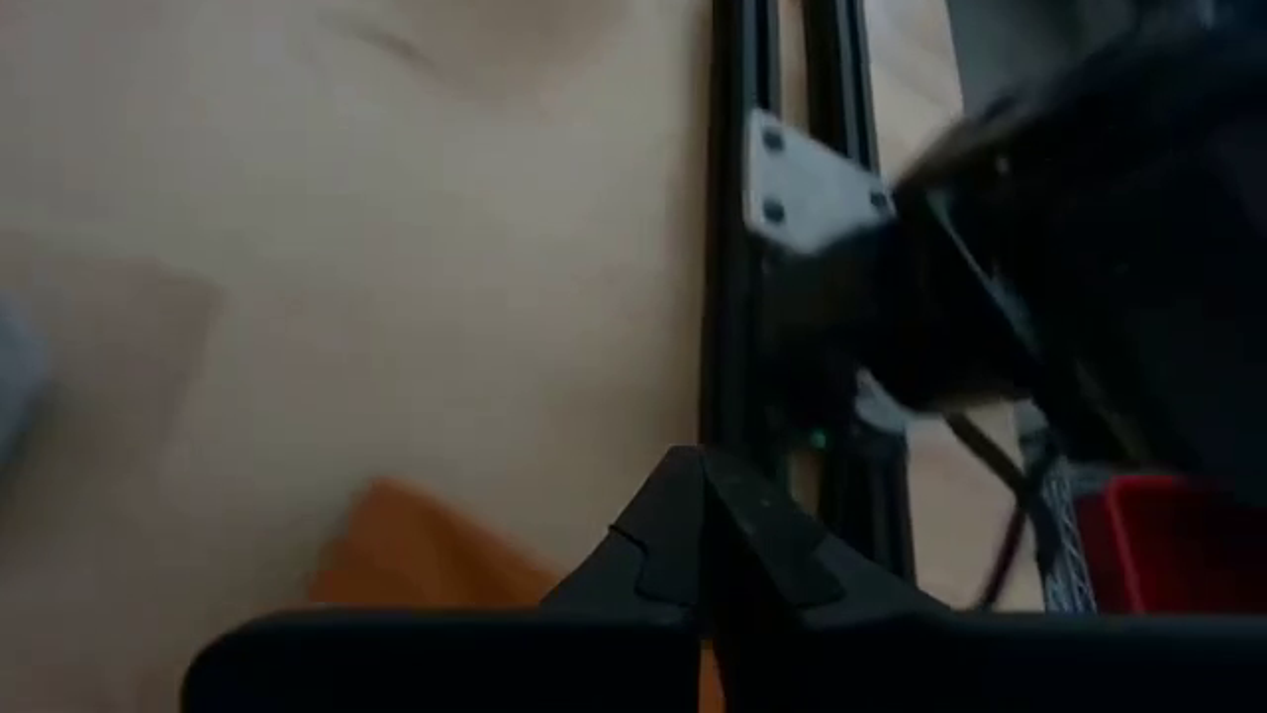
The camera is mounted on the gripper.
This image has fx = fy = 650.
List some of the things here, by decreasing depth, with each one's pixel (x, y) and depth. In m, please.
1. black metal rail: [745, 56], 0.243 m
2. black metal rail: [864, 492], 0.206 m
3. orange cloth: [400, 545], 0.136 m
4. gray object: [22, 357], 0.122 m

